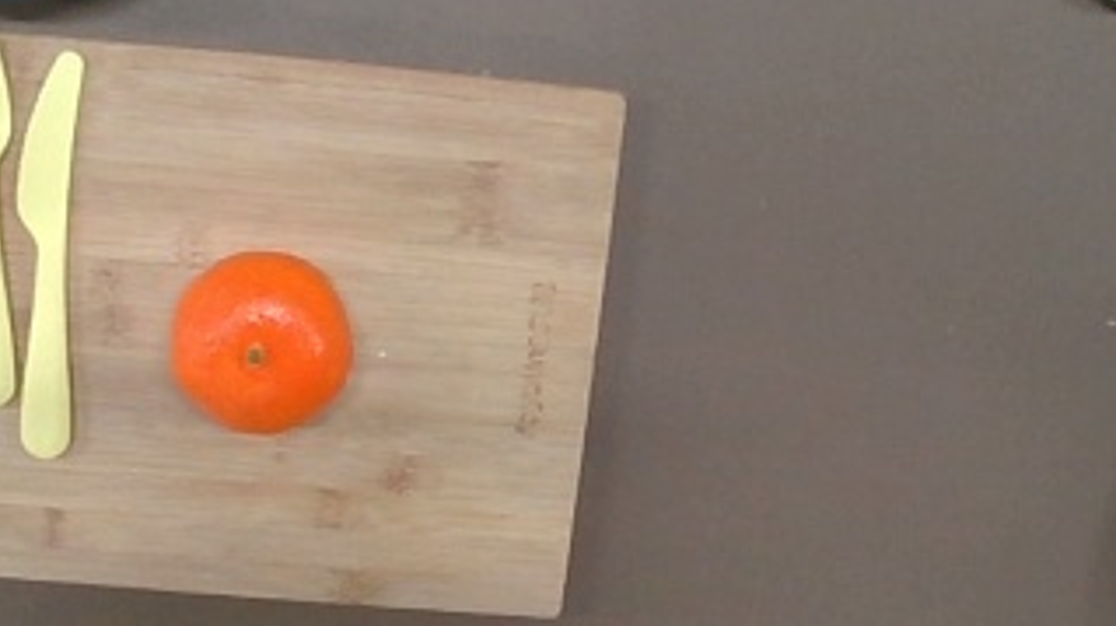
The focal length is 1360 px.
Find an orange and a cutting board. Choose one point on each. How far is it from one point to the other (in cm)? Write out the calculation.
Orange: at (264, 337), depth ≈ 53.3 cm
Cutting board: at (449, 201), depth ≈ 58.3 cm
Gap in the image plane ≈ 9.6 cm
Depth gap = 58.3 - 53.3 = 5.0 cm
Straight-line distance = sqrt(gap in the image plane^2 + depth gap^2) = sqrt(9.6^2 + 5.0^2) = 10.8 cm
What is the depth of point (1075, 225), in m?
0.61
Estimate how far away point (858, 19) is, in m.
0.58
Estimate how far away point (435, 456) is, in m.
0.61
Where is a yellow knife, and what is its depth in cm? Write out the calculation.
Pixel: (47, 162)
Edges: (40, 456), (52, 61)
Size in pixels = sqrt((52 - 40)^2 + (456 - 61)^2) = 395 px
Physical size ≈ 17.0 cm
Distance from the camera = focal length * physical size / size in pixels = 1360 * 17.0 / 395 = 58.5 cm
